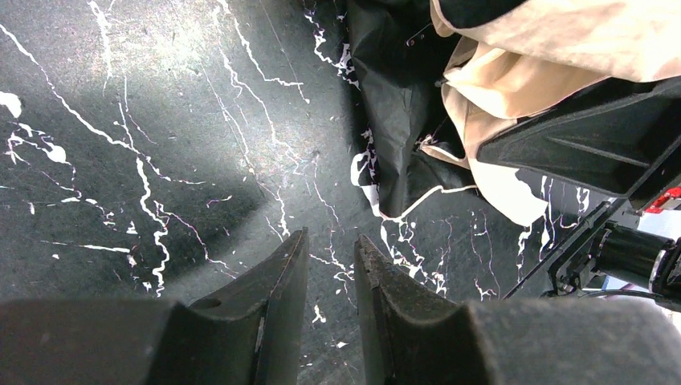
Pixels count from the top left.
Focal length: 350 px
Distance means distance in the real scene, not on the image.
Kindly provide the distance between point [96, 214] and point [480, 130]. 202mm
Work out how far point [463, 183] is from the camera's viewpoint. 265mm
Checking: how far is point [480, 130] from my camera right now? 203mm
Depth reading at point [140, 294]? 165mm
